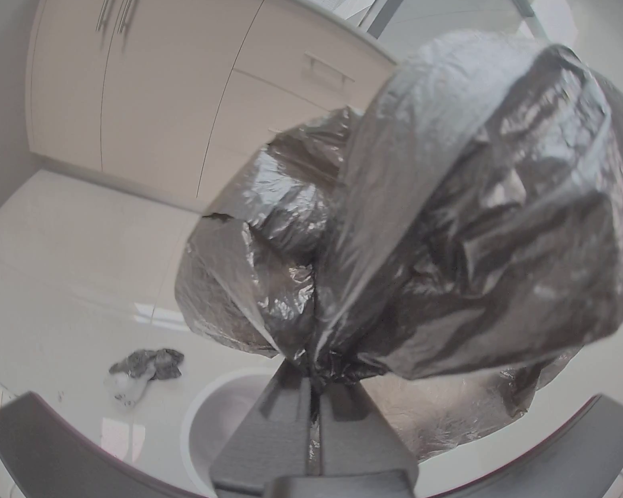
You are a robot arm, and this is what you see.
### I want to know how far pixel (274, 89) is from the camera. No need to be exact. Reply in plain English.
About 451 mm.

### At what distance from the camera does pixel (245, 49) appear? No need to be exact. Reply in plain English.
Estimated at 360 mm.

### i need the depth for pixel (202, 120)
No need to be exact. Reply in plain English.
475 mm from the camera.

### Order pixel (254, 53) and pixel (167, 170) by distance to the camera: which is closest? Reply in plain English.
Pixel (254, 53) is closest.

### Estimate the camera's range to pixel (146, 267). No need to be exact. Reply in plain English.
Roughly 528 mm.

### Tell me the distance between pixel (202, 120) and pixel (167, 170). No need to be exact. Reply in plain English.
That's roughly 215 mm.

